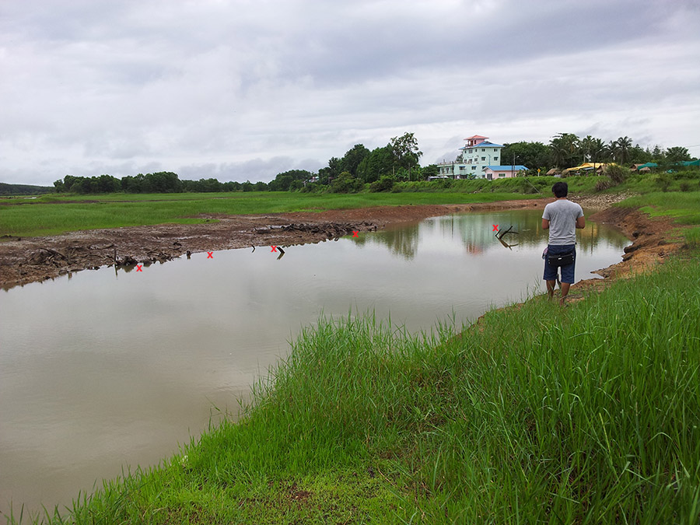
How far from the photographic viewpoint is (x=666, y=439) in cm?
227

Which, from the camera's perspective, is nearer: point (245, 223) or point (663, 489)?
point (663, 489)

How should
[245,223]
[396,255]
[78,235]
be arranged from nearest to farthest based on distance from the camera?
[396,255]
[78,235]
[245,223]

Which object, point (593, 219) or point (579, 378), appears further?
point (593, 219)

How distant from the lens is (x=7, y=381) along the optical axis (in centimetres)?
591

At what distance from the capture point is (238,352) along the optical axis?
669 centimetres

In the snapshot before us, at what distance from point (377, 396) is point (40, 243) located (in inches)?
699

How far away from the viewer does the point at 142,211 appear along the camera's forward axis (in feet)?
103

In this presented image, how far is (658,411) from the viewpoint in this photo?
7.80 feet

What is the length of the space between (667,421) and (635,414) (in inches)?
6.8

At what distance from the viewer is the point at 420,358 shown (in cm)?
439

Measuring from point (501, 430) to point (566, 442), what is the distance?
38cm

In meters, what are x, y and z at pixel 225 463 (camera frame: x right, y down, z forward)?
(-0.86, 1.39, 3.20)

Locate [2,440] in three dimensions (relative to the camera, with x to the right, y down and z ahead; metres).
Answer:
(-3.40, 1.74, 4.50)

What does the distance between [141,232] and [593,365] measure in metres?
22.1

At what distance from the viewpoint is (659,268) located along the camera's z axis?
748 cm

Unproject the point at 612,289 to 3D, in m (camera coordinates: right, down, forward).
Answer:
(3.40, 0.35, 5.96)

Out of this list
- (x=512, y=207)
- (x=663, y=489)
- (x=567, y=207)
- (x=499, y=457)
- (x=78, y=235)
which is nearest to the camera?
(x=663, y=489)

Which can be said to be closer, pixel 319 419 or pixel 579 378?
pixel 579 378

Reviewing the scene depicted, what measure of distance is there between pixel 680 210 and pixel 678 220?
3541mm

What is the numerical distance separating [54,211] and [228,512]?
31.8 m

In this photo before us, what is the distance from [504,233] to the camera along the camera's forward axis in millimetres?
21062

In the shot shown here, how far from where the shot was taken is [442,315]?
8.05 metres
